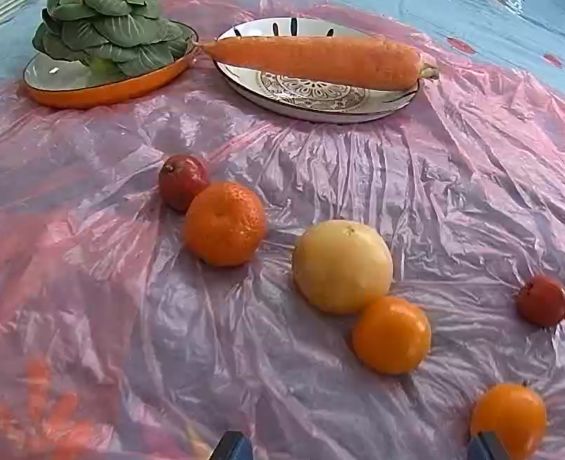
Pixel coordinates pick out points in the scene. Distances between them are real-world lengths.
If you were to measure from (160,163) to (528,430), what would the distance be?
26.3cm

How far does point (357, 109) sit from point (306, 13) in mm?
217

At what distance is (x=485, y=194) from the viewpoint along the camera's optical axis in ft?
0.933

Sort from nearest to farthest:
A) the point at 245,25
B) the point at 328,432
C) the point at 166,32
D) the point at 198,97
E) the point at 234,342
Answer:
the point at 328,432, the point at 234,342, the point at 198,97, the point at 166,32, the point at 245,25

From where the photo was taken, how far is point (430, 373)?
0.203 m

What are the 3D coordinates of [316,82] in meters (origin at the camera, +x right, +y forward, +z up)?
(0.025, 0.369, 0.132)

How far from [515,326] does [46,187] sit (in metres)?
0.300

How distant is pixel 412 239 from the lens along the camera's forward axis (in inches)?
10.08

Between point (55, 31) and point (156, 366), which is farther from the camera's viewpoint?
point (55, 31)

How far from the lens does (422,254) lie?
0.815 ft

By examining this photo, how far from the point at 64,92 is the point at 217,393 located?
0.277 m

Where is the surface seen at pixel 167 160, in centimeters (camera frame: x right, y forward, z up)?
(-7.7, 27.9, 4.8)

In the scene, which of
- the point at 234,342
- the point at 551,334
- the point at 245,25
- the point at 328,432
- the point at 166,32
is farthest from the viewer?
the point at 245,25

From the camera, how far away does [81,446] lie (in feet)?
0.515

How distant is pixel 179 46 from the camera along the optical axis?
0.391 metres

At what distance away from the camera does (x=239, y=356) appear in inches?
7.71

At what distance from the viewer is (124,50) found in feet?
1.117

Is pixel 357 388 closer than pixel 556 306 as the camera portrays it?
Yes

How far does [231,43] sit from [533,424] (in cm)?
35.0

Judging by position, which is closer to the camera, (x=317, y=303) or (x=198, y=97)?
(x=317, y=303)

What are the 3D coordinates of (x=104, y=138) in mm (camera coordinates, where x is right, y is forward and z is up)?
(-125, 283, 69)

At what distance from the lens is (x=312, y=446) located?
172 millimetres

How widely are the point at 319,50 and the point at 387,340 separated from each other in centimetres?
26.1
